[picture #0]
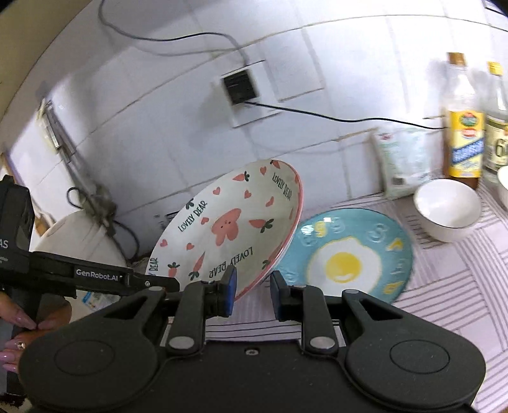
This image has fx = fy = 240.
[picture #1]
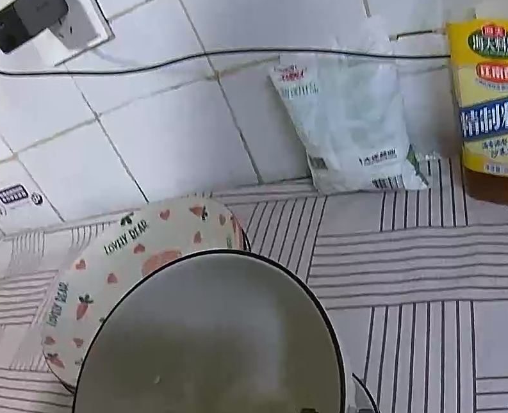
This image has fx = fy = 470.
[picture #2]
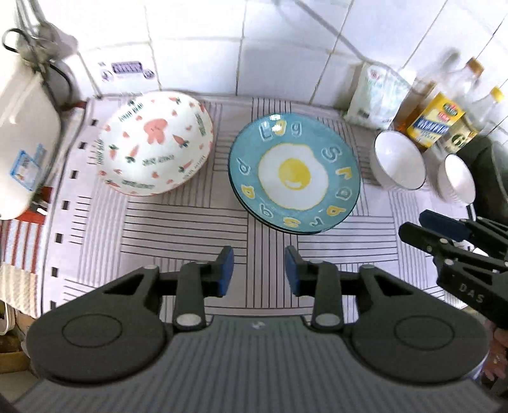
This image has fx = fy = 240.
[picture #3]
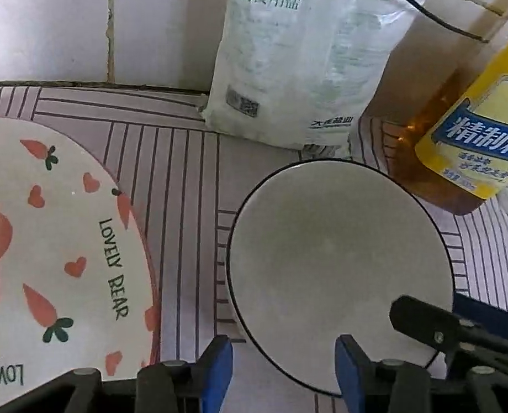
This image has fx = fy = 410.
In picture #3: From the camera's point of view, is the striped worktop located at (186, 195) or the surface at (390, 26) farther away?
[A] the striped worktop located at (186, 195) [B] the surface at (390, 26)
[A]
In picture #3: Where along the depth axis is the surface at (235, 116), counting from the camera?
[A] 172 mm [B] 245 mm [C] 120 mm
[B]
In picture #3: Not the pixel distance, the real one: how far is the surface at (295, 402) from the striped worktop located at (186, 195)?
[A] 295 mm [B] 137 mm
[B]
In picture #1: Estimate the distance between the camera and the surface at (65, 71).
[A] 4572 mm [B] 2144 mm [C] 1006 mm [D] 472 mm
[D]
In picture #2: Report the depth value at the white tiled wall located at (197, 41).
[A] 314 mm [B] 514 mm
[A]
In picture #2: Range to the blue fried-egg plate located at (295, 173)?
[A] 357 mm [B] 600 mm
[A]
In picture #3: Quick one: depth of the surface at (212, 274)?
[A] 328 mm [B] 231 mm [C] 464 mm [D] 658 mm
[B]
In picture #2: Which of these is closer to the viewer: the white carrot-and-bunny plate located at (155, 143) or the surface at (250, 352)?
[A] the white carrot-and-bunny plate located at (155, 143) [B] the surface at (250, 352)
[B]
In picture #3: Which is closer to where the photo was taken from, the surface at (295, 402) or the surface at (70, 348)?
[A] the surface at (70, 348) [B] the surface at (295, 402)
[A]
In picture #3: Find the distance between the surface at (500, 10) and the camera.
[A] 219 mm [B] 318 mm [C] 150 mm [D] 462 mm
[A]
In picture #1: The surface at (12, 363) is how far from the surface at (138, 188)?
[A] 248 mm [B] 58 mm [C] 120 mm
[A]
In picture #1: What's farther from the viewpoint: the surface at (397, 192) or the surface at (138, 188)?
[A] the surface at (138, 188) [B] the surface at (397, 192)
[A]
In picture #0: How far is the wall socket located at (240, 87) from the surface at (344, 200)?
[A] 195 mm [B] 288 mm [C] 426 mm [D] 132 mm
[B]
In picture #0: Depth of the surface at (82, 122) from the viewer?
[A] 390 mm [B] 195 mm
[A]
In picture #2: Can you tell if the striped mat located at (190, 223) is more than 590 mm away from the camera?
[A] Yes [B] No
[B]
